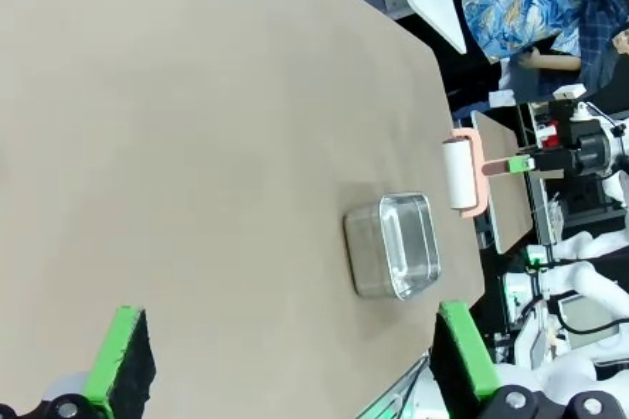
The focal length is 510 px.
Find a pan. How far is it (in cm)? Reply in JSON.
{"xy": [393, 244], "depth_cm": 59.3}
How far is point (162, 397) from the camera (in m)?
0.34
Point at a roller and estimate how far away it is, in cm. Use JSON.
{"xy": [456, 177], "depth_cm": 73.8}
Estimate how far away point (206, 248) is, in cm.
40.8
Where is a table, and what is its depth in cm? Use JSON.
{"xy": [118, 111], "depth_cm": 36.3}
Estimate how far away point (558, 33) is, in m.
1.66
